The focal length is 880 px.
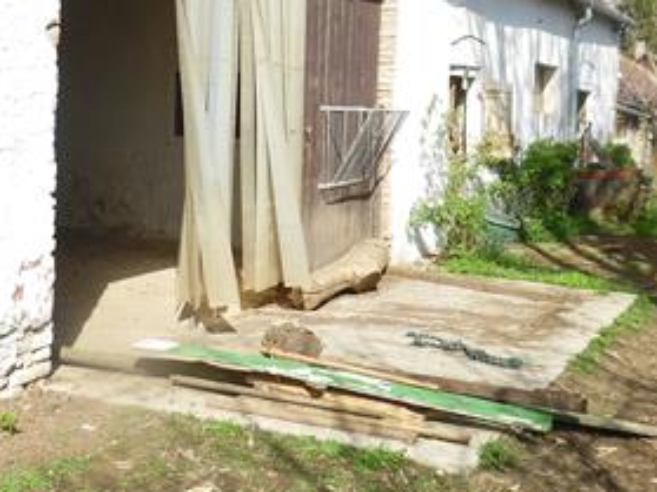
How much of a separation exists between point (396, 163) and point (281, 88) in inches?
112

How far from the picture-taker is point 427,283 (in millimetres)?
8958

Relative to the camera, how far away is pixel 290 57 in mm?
7260

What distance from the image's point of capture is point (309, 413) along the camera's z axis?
15.8ft

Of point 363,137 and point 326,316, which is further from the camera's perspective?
point 363,137

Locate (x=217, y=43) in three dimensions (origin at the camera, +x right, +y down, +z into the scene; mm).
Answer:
(-812, -1486, 6353)

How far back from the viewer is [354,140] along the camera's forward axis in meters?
8.80

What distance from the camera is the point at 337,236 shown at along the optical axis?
28.8 ft

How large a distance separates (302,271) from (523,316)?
6.20 ft

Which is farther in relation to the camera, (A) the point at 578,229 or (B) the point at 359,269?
(A) the point at 578,229

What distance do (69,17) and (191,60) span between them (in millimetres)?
4234

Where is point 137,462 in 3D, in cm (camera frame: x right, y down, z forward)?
(-90, 101, 429)

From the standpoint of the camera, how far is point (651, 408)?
5595mm

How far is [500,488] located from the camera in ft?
14.1

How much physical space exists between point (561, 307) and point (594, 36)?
1015 cm

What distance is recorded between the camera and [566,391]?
17.4 feet

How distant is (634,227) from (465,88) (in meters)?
4.34

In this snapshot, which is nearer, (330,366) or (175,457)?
(175,457)

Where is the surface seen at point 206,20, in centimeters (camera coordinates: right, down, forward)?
(-87, -161, 616)

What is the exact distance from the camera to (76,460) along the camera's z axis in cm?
426

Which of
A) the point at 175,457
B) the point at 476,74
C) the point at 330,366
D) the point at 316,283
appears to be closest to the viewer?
the point at 175,457

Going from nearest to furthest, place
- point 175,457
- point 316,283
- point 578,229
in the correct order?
1. point 175,457
2. point 316,283
3. point 578,229

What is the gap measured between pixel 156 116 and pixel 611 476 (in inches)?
250
